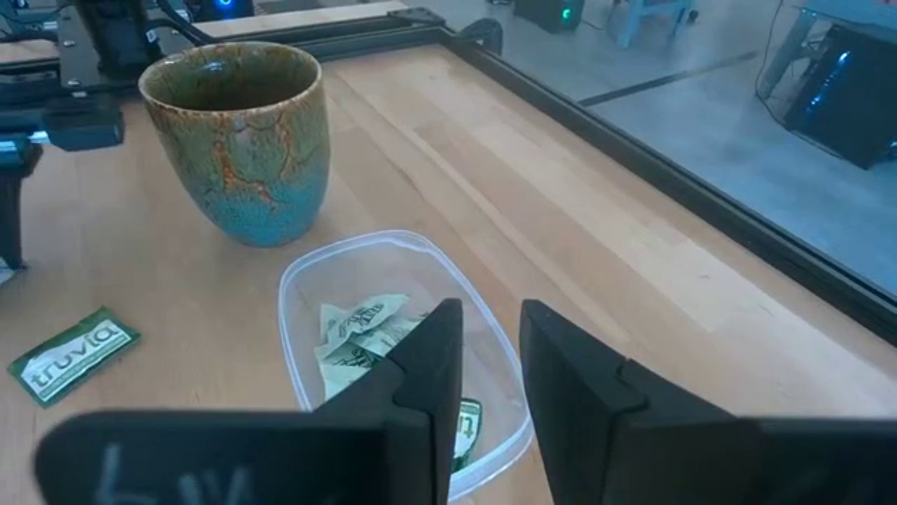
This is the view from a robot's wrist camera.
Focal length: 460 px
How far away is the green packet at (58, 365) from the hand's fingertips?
I estimate 26.3 cm.
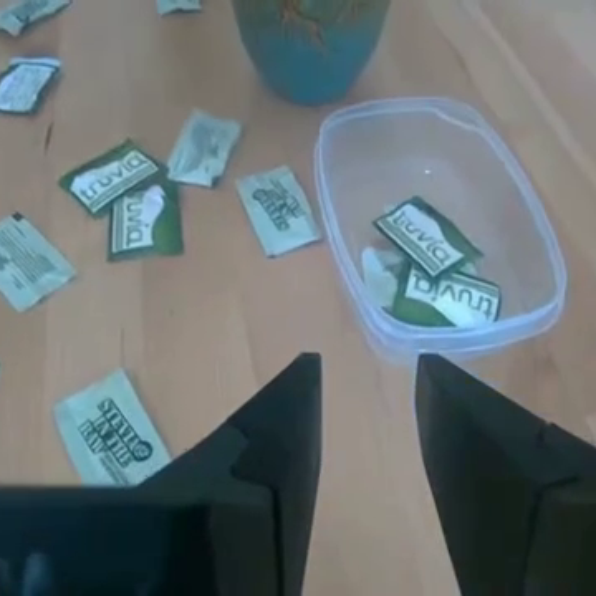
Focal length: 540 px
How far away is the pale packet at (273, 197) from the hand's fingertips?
I estimate 21.5 cm.
